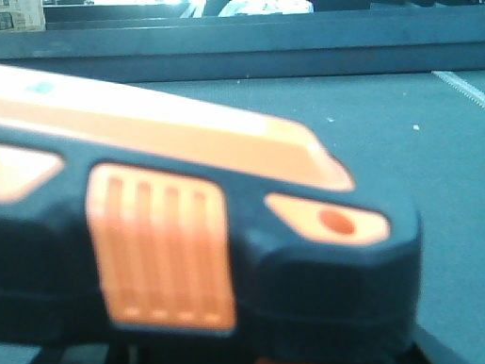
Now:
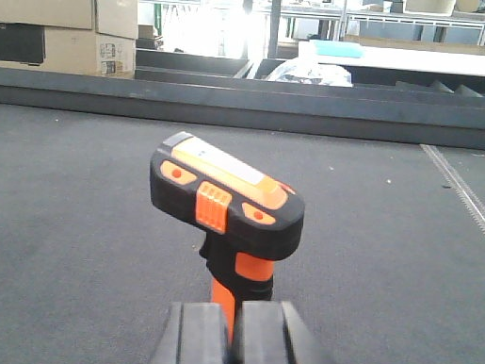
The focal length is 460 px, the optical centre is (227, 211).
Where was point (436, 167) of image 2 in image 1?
[468, 99]
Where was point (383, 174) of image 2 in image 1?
[405, 119]
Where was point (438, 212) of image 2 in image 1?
out of view
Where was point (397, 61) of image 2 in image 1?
out of view
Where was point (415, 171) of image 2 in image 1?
[444, 108]
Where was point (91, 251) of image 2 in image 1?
out of view
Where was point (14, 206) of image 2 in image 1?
out of view
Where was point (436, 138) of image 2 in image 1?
[452, 60]
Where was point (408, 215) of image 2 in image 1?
[465, 176]
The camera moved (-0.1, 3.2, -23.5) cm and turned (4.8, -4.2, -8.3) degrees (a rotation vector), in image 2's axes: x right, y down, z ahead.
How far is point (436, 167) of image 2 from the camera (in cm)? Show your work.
Same point in image 1: (468, 99)
Lens distortion: small
With the camera's turn undone = (468, 99) rotated by (-4.8, 4.2, 8.3) degrees = (520, 174)
Parallax in x = 520 - 436 = 84 px
Pixels from centre = 520 - 227 = 293 px
Depth = (focal length × move right - pixels from centre × move ahead) / parallax = (460 × (-0.1) - 293 × (-23.5)) / 84 = (-46 - (-6885.5)) / 84 = 6839.5 / 84 = 81.4 cm
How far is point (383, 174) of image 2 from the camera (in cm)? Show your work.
Same point in image 1: (405, 119)
Lens distortion: small
With the camera's turn undone = (405, 119) rotated by (-4.8, 4.2, 8.3) degrees = (452, 186)
Parallax in x = 452 - 383 = 69 px
Pixels from centre = 452 - 227 = 225 px
Depth = (focal length × move right - pixels from centre × move ahead) / parallax = (460 × (-0.1) - 225 × (-23.5)) / 69 = (-46 - (-5287.5)) / 69 = 5241.5 / 69 = 76.0 cm
